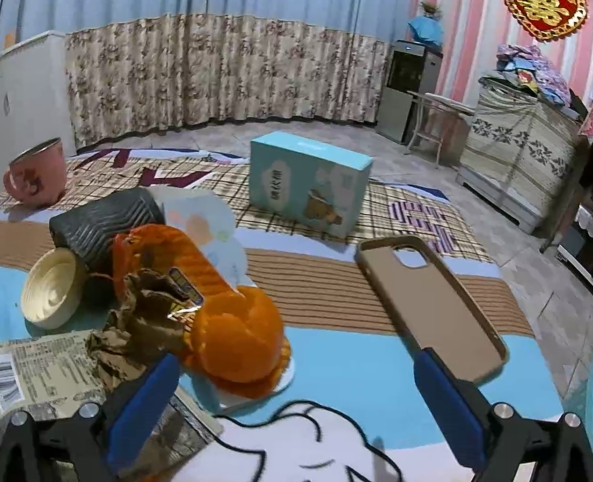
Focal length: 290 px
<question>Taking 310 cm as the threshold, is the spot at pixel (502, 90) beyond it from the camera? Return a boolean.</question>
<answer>False</answer>
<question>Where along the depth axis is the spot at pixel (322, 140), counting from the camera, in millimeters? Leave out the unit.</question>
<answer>2142</answer>
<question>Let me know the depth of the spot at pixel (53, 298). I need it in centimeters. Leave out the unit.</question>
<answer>14.9</answer>
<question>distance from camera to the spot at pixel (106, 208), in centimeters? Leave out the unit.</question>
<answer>15.9</answer>
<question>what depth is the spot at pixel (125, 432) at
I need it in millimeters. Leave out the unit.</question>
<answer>56</answer>
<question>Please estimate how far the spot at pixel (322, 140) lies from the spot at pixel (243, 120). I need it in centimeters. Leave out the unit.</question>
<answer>71.6</answer>
